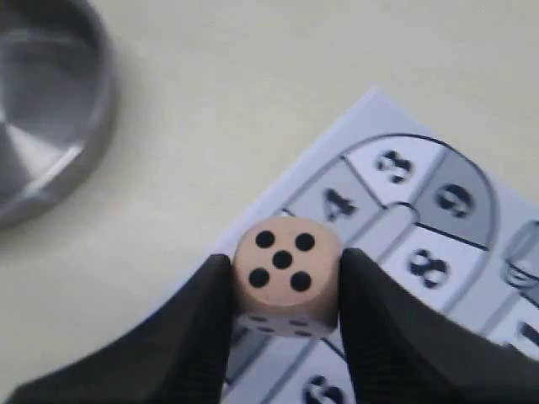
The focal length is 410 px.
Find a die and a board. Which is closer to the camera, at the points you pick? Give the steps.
Die: pixel (285, 263), depth ≈ 10.9 cm
Board: pixel (401, 197), depth ≈ 25.8 cm
Comparison: 10.9 < 25.8
Answer: die
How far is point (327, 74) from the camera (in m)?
0.291
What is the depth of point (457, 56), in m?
0.289
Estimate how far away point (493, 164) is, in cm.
26.1
